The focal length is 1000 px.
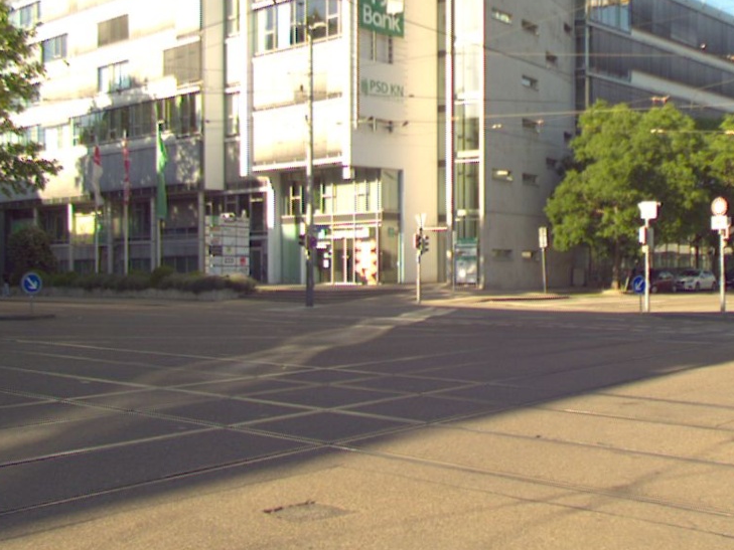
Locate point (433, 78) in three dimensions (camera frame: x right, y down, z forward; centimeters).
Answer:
(394, -1121, 5881)

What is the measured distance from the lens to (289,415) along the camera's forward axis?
9780mm

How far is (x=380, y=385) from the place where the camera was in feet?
41.0

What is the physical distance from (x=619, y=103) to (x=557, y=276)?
11.1m

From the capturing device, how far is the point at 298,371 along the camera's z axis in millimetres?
14255

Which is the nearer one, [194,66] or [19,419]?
[19,419]

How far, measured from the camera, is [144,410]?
1025 cm

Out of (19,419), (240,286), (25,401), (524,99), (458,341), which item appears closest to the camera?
(19,419)

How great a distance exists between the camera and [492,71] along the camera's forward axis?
5462cm

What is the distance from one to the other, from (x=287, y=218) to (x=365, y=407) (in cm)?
5155

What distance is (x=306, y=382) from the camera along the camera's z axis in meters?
12.7

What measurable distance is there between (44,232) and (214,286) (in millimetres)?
21032

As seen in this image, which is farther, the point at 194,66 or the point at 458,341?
the point at 194,66

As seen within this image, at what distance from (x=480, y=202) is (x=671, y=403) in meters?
43.7

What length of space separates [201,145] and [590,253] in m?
25.8

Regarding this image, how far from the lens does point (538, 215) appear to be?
193 feet

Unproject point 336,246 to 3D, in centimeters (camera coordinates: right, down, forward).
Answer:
(-176, -167, 6168)

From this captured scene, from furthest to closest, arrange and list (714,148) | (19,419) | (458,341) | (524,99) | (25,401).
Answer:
(714,148), (524,99), (458,341), (25,401), (19,419)

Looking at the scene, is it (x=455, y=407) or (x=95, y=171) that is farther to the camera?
(x=95, y=171)

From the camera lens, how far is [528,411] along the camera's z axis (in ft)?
32.7

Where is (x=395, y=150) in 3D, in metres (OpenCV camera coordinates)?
(1.64, -6.83, 56.51)

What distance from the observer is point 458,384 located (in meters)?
12.5

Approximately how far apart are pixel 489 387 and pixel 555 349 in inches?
229
